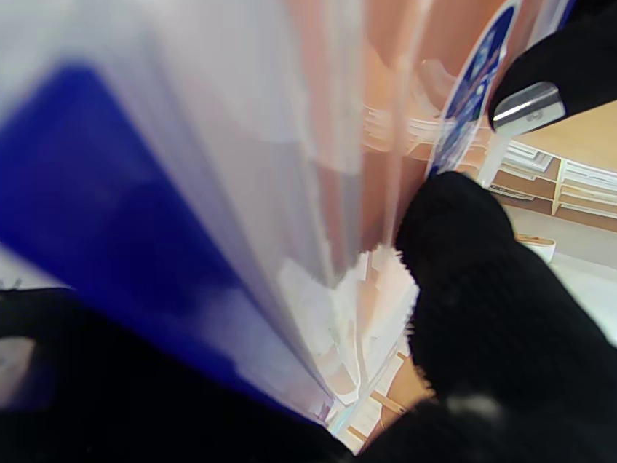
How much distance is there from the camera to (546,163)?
2.334 ft

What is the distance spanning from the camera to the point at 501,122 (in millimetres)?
113

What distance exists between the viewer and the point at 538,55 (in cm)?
10.6

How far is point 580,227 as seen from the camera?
0.650 meters

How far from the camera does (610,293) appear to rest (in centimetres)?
57.0

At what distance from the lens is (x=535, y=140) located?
719 millimetres

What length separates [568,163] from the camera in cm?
70.0

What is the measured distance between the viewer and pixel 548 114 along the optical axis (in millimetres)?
108

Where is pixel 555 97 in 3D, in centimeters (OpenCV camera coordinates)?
(5.7, -3.2, 10.5)

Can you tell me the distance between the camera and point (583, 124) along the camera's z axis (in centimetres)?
69.4
